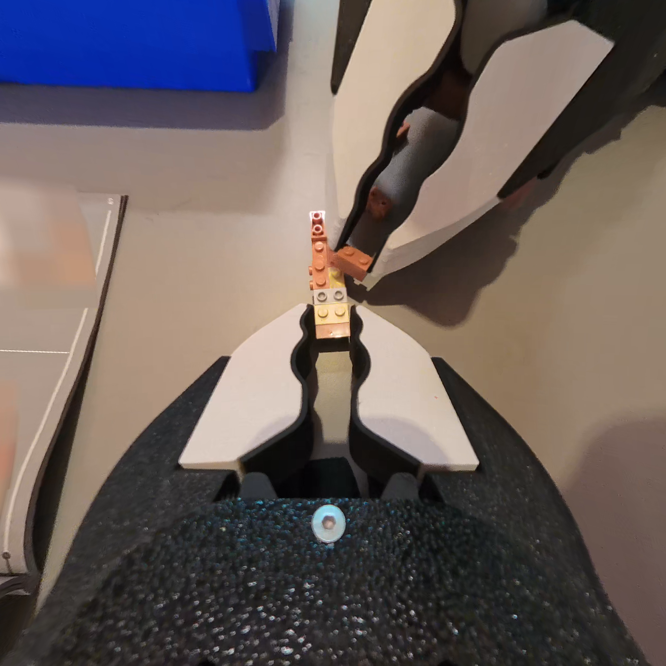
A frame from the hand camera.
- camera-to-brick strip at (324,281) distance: 13.6 centimetres.
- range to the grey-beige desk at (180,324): 14.8 centimetres.
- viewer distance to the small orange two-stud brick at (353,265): 12.8 centimetres.
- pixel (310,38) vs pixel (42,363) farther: Pixel (310,38).
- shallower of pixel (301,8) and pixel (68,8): Pixel (68,8).
